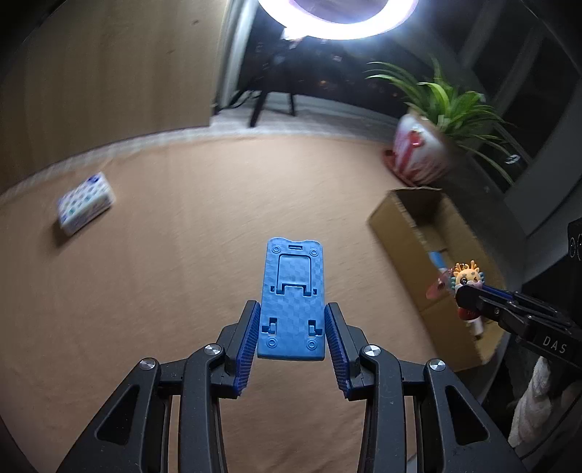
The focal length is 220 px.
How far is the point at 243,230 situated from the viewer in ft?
0.811

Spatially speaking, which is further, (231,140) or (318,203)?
(231,140)

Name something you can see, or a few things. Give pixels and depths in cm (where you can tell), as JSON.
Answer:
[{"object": "tan cloth-covered table", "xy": [182, 272], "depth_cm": 19.9}, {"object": "small white patterned packet", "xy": [85, 207]}]

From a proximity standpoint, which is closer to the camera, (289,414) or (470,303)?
(470,303)

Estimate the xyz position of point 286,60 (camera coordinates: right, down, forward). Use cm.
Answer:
(-1.1, -36.9, 32.4)

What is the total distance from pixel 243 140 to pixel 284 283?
0.312 meters

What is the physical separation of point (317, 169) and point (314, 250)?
0.254 metres

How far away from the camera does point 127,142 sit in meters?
0.281

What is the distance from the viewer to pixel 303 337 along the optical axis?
0.115 metres

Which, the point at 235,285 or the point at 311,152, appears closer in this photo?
the point at 235,285

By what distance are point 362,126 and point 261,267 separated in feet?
1.874

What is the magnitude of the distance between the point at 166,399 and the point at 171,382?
1.1cm

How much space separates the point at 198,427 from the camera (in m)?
0.041

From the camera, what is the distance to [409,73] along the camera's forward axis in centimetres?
30.2

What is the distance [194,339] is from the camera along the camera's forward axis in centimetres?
17.0

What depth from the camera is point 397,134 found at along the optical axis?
1.319ft

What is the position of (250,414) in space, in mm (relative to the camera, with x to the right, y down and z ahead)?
(-35, 139, 146)

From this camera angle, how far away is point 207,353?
75 mm
